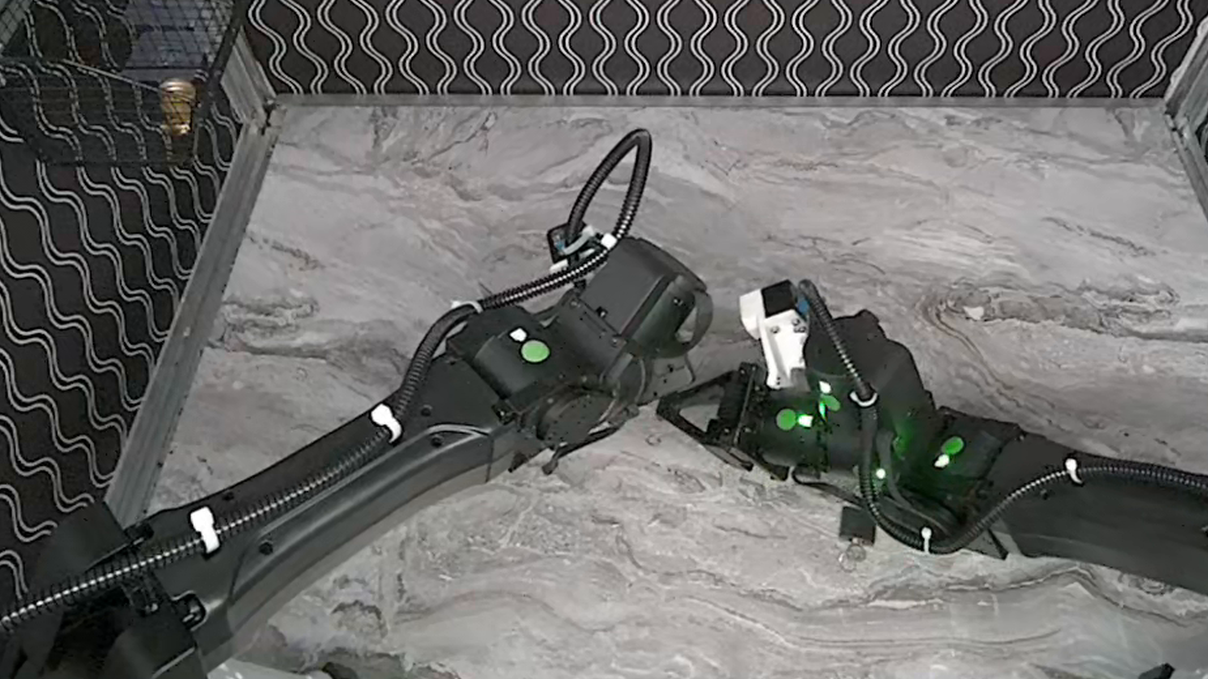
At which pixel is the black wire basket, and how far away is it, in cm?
(110, 42), 94.8 cm
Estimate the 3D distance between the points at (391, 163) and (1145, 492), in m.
0.890
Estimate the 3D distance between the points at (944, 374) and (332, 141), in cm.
76.2
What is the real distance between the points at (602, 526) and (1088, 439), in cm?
47.7
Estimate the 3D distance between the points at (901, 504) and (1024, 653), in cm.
30.7
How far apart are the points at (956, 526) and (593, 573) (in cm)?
37.4
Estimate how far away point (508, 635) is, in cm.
83.2
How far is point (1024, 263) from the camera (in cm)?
107.6
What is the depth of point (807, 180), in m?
1.149
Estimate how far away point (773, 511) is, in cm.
90.2
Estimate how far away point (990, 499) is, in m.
0.595
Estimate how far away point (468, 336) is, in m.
0.556
